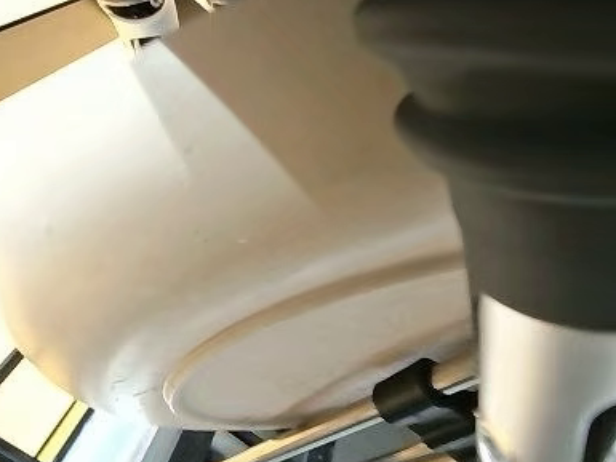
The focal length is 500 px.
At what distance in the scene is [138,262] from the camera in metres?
0.097

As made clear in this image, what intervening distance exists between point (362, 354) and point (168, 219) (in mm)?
73

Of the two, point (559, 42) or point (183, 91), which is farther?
point (183, 91)

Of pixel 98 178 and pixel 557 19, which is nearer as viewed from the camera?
pixel 557 19

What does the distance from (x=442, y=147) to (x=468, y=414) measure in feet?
0.280

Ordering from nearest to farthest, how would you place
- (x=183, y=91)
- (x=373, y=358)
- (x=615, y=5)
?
(x=615, y=5), (x=183, y=91), (x=373, y=358)

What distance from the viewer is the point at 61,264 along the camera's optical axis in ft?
0.327

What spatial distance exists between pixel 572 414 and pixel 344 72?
5.9 cm

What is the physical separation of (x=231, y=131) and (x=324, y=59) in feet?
0.067

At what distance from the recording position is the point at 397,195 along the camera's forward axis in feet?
0.279

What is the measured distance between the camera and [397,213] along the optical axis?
86mm

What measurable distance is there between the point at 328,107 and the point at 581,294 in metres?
0.045

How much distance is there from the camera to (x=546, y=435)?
0.254ft

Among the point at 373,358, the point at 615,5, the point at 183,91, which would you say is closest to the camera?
the point at 615,5

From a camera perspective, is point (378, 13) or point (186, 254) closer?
point (378, 13)

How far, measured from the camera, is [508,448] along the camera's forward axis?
0.277ft

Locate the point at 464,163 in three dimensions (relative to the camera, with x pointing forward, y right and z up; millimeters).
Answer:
(65, 20, 8)

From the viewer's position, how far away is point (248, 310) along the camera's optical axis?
104 mm

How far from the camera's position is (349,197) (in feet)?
0.283

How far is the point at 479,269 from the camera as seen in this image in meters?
0.078

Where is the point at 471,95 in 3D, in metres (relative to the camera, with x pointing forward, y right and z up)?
(0.062, 0.019, 0.016)

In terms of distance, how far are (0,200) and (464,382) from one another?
113 millimetres

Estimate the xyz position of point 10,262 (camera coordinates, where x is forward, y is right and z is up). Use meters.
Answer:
(0.105, -0.064, -0.007)
